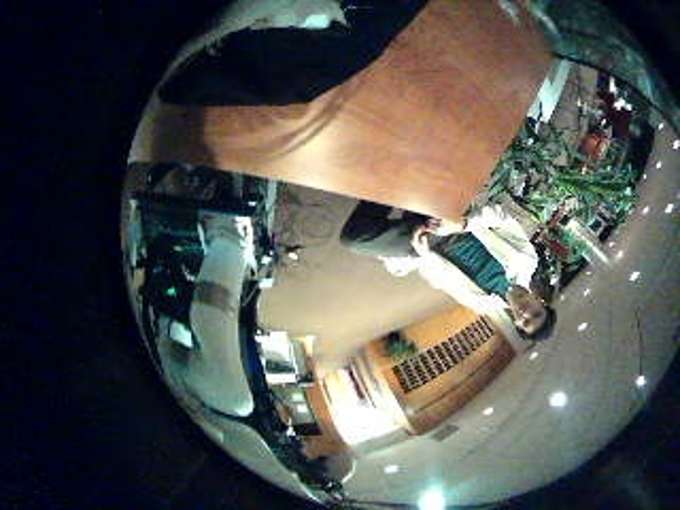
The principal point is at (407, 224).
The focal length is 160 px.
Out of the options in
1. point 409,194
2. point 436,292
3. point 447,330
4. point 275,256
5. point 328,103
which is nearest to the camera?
point 328,103

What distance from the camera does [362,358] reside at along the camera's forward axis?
134.11 inches

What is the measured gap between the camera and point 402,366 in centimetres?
335.7

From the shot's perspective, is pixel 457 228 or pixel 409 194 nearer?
pixel 409 194

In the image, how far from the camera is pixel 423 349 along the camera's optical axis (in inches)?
139.63

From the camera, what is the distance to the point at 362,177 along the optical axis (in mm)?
241

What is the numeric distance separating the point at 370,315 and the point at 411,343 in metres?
2.068

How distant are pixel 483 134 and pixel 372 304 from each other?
8.470ft

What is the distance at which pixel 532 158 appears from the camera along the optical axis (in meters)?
0.516

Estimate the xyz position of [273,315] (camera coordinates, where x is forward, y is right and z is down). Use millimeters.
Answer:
(1434, -1698, 1146)

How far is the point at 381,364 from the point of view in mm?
3210

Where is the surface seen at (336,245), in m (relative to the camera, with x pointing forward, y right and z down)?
(1.300, -0.612, 0.179)

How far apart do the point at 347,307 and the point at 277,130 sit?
7.762 feet

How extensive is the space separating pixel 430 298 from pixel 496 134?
3.551 metres

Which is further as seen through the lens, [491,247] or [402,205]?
[491,247]

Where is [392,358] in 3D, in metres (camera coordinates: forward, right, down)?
(3.346, -0.406, 3.445)

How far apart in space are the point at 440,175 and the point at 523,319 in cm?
72.9

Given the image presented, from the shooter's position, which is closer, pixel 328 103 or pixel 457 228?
pixel 328 103

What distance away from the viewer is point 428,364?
3432mm

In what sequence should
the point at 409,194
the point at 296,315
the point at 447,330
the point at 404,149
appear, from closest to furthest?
1. the point at 404,149
2. the point at 409,194
3. the point at 296,315
4. the point at 447,330

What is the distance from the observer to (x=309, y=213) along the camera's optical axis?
1008 millimetres

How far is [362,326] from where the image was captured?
270.4 cm

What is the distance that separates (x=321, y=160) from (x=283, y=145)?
0.057m
